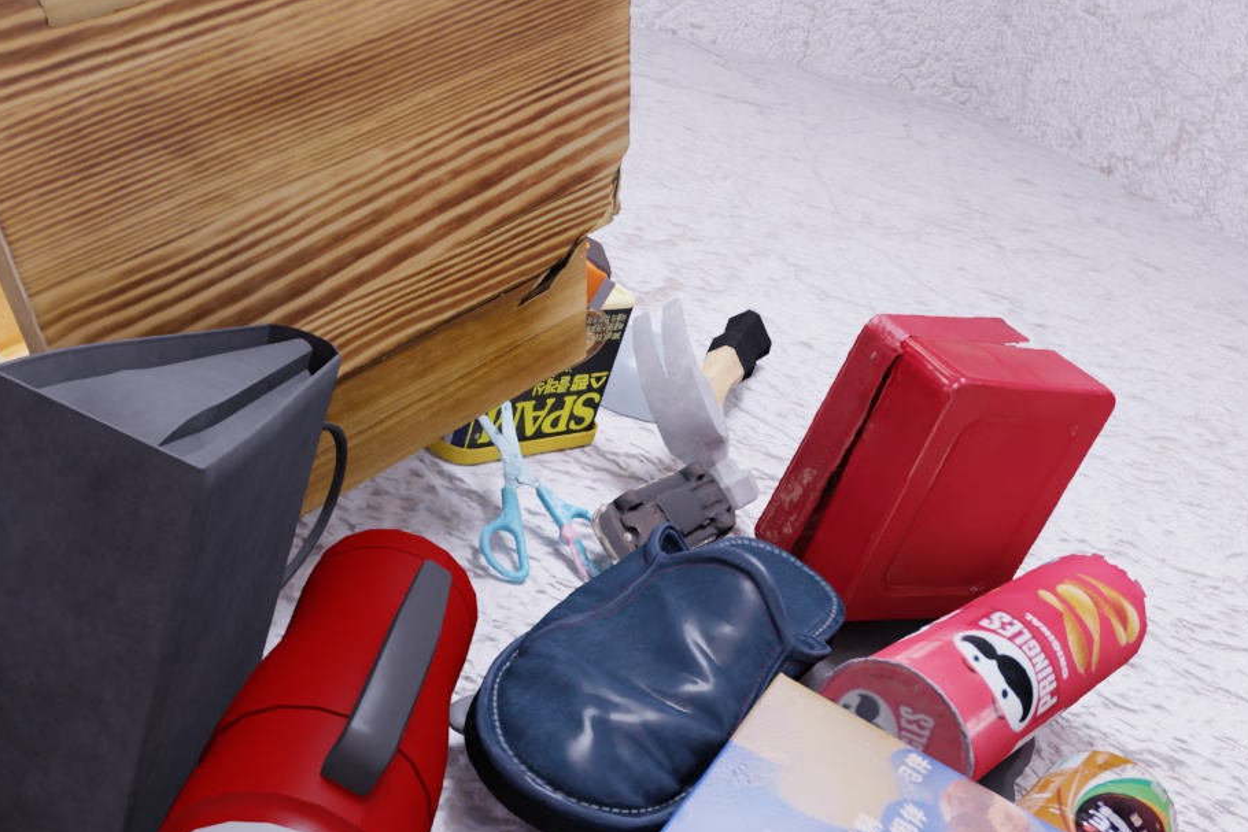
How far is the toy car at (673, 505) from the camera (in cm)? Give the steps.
Opposite edges: (602, 545), (725, 492)
True span across the line of sight ~ 7.7 cm
Apparent span = sqrt((725 - 602)**2 + (545 - 492)**2) = 134 px
Focal length ~ 1260 px
Distance = focal length * true span / apparent span = 1260 * 7.7 / 134 = 72.4 cm
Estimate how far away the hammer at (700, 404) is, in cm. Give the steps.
Opposite edges: (664, 303), (743, 508)
True span across the line of sight ~ 15.8 cm
Apparent span = sqrt((743 - 664)**2 + (508 - 303)**2) = 220 px
Distance = focal length * true span / apparent span = 1260 * 15.8 / 220 = 90.5 cm
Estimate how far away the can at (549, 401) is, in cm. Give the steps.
Opposite edges: (442, 460), (633, 294)
True span across the line of sight ~ 16.1 cm
Apparent span = sqrt((633 - 442)**2 + (460 - 294)**2) = 253 px
Distance = focal length * true span / apparent span = 1260 * 16.1 / 253 = 80.2 cm
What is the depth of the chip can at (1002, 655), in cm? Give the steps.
Opposite edges: (860, 717), (1136, 581)
True span across the line of sight ~ 14.8 cm
Apparent span = sqrt((1136 - 860)**2 + (717 - 581)**2) = 308 px
Distance = focal length * true span / apparent span = 1260 * 14.8 / 308 = 60.5 cm
